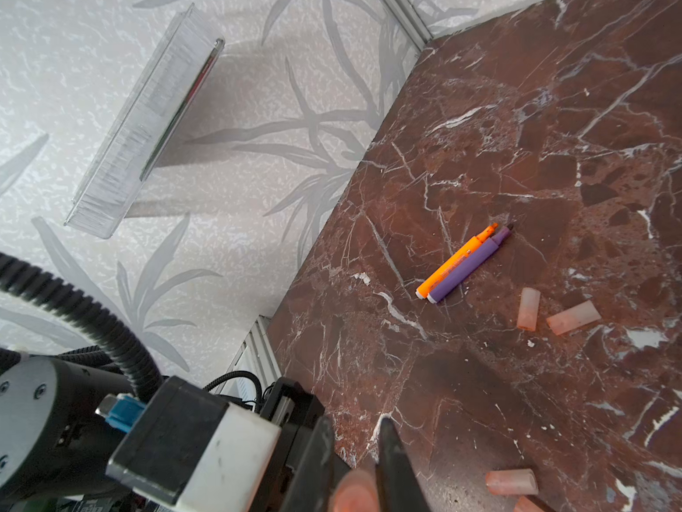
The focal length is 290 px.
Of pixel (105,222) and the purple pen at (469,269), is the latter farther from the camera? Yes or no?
No

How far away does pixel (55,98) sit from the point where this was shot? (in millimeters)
489 mm

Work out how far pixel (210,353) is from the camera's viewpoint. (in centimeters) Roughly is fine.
74 cm

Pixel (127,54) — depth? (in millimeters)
507 mm

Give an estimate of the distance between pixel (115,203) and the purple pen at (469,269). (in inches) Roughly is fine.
21 in

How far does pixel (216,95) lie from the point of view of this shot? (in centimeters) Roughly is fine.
58 cm

